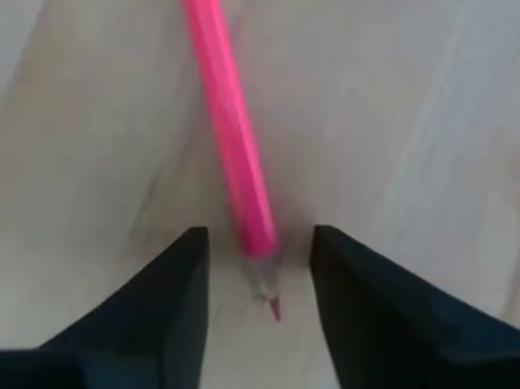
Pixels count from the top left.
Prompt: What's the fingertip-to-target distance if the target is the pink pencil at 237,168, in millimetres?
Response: around 20 mm

